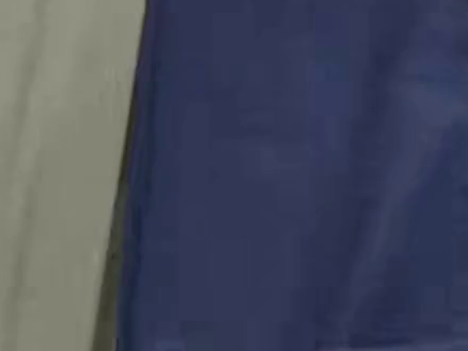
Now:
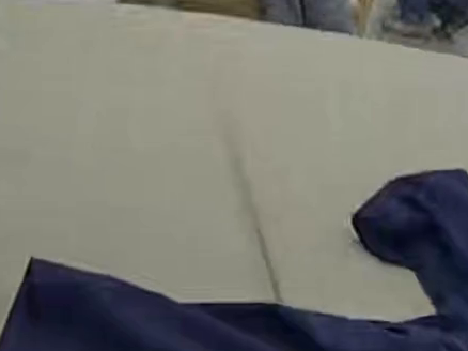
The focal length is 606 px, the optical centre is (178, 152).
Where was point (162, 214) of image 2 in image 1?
out of view
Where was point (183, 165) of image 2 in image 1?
out of view
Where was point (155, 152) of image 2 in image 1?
out of view
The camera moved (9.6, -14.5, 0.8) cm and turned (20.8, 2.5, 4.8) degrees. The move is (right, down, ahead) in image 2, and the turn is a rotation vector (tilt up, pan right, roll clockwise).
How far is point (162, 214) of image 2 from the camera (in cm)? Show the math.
Match in image 1: out of view, so can't triangulate
Estimated depth ~ 52.6 cm
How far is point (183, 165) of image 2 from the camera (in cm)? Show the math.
Match in image 1: out of view, so can't triangulate
Estimated depth ~ 60.5 cm
